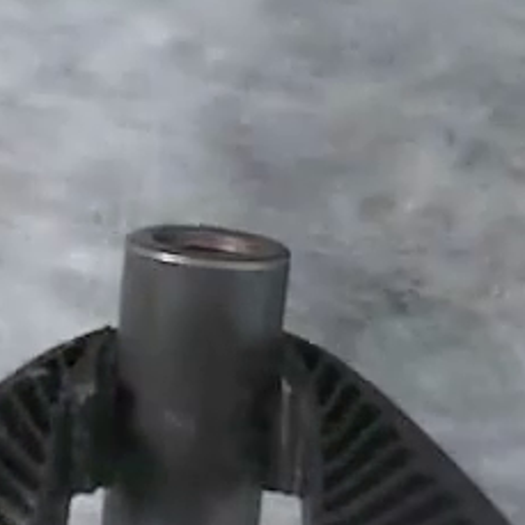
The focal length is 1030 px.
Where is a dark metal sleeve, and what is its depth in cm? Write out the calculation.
Pixel: (202, 299)
Opposite edges: (117, 392), (261, 403)
Size in pixels = sqrt((261 - 117)**2 + (403 - 392)**2) = 144 px
True size ~ 1.6 cm
Distance from the camera = focal length * true size / size in pixels = 1030 * 1.6 / 144 = 11.4 cm
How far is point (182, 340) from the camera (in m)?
0.110
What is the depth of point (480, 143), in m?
0.131
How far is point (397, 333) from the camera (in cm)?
13.7
